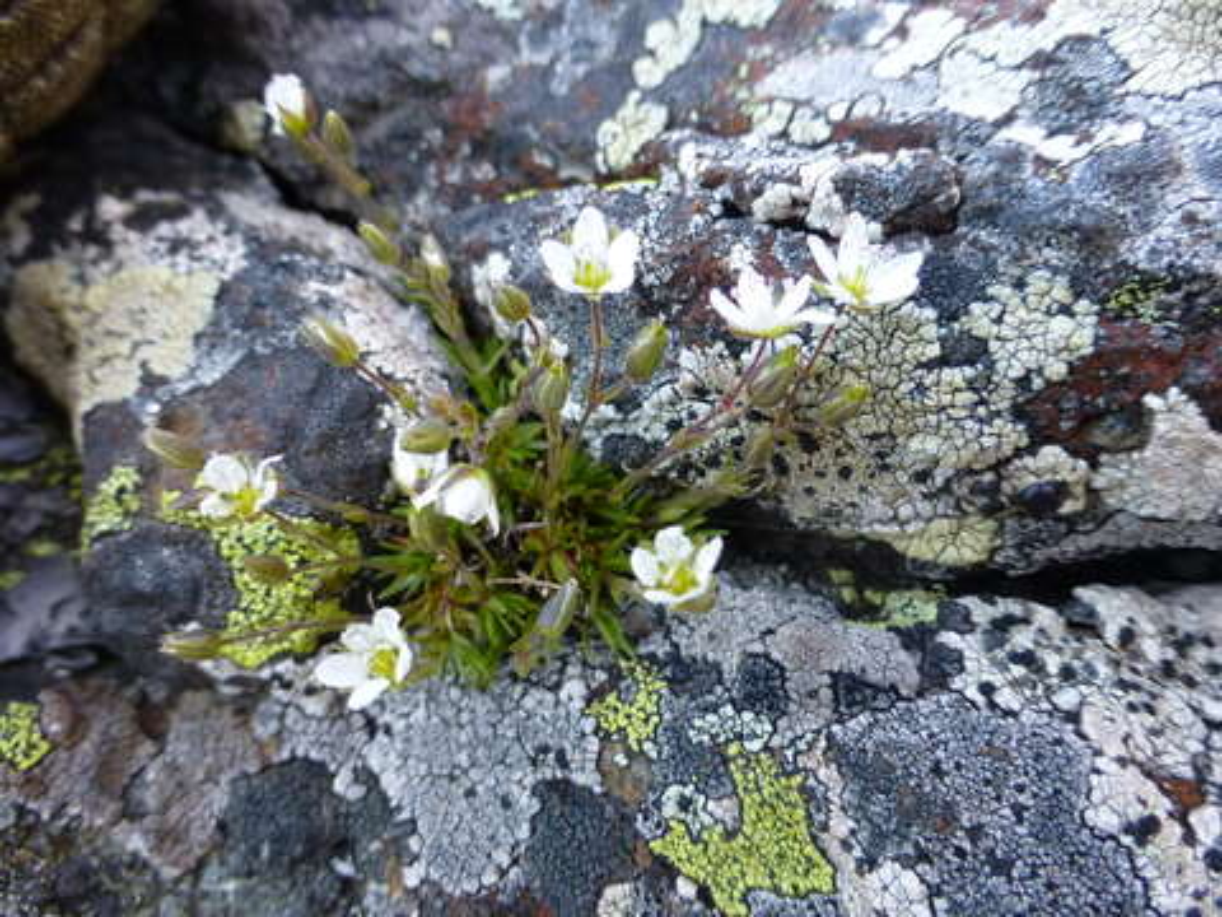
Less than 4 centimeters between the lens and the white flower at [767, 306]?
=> No
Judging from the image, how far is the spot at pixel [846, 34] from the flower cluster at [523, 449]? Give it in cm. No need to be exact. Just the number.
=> 5
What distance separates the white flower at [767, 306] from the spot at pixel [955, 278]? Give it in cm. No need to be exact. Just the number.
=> 2
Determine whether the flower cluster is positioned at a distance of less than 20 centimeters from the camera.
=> Yes
